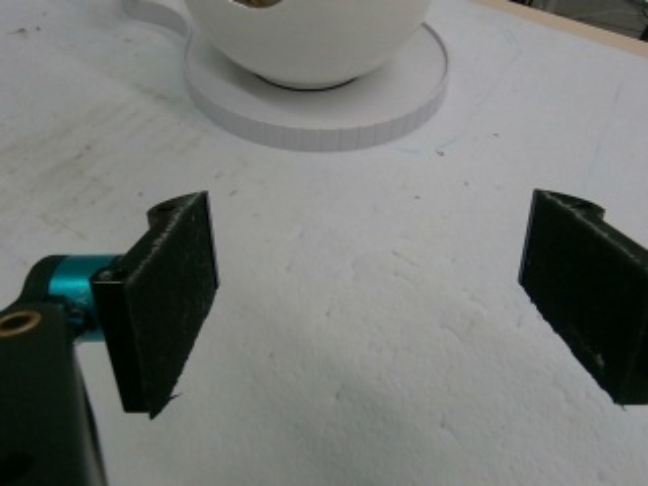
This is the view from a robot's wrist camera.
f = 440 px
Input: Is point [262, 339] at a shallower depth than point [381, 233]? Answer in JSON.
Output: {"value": true}
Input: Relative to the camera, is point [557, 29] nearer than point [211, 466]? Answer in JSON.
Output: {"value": false}
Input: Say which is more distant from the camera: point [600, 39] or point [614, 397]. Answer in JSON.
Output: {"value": "point [600, 39]"}
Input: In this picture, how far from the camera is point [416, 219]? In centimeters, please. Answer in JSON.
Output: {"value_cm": 20.9}
